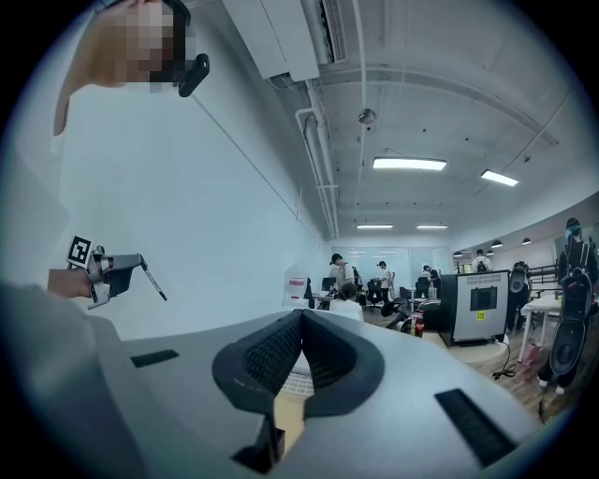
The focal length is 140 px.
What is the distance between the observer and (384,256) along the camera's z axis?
14.976ft

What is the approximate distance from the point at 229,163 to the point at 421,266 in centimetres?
597.0

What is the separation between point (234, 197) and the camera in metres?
1.007

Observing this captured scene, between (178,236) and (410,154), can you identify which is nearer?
(178,236)

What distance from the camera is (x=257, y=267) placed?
1337 mm

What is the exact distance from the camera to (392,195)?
404.6 cm

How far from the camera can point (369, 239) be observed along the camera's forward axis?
4.843m

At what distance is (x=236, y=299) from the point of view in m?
1.025

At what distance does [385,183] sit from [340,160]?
1607mm

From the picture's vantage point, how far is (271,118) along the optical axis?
1.489 m

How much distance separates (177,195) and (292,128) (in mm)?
1943

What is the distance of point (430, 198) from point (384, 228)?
1.965m

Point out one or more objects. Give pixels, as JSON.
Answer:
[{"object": "pen", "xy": [153, 281]}]

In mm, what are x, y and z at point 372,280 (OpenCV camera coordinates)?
(2430, 1379, 4473)

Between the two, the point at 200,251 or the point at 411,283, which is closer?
the point at 200,251

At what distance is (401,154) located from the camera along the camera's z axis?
2395 mm

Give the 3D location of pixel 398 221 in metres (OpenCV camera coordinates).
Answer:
(3.592, -0.704, 4.624)
